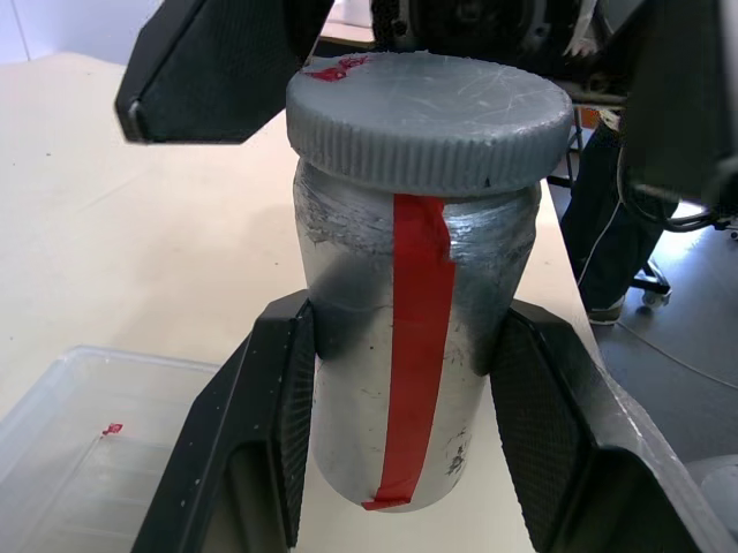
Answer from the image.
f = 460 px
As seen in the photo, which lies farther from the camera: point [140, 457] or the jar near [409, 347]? My answer is point [140, 457].
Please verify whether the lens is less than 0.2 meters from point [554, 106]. Yes.
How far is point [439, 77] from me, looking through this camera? 0.077 meters.
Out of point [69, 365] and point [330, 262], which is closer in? That would be point [330, 262].
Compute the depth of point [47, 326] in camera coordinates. I'd estimate 0.231 meters.
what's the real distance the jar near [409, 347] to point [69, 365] roughly 0.199 meters
